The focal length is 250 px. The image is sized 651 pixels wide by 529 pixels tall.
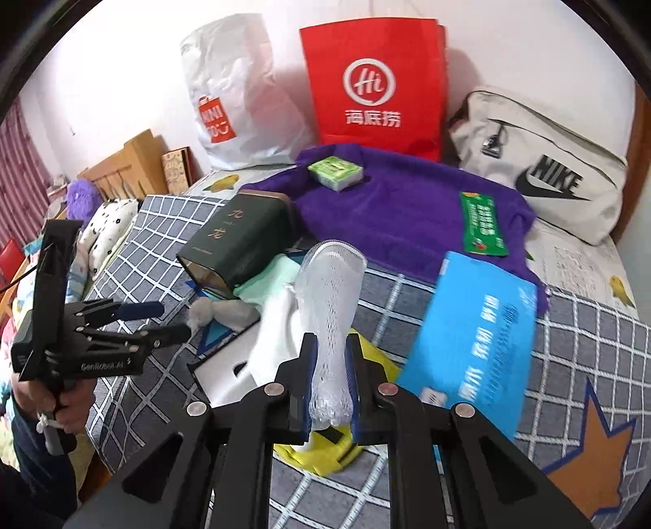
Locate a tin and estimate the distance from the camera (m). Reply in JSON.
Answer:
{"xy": [239, 240], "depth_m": 0.226}

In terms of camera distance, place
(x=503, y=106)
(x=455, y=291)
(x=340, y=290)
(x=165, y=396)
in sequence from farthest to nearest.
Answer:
(x=503, y=106)
(x=165, y=396)
(x=455, y=291)
(x=340, y=290)

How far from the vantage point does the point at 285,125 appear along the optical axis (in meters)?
0.401

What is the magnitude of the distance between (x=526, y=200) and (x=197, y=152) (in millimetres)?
920

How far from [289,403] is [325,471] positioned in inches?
3.85

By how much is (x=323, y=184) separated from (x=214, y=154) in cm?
29.6

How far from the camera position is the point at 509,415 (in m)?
0.102

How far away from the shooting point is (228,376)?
16.2 cm

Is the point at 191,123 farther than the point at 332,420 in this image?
Yes

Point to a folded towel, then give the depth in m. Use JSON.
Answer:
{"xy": [407, 212], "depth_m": 0.310}

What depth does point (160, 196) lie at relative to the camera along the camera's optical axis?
0.417 metres

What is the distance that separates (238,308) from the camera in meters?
0.228

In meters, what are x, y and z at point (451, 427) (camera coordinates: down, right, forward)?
(0.047, 0.037, 0.061)

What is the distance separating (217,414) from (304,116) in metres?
0.511

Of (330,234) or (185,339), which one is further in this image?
(330,234)

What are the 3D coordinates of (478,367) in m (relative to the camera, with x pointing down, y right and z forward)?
(0.055, 0.089, 0.125)

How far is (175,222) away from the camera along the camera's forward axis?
0.370 meters

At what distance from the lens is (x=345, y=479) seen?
0.136 meters

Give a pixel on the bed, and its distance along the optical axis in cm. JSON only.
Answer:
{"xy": [134, 252], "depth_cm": 34.4}

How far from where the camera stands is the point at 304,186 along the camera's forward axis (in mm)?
365

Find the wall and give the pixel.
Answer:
[468, 34]
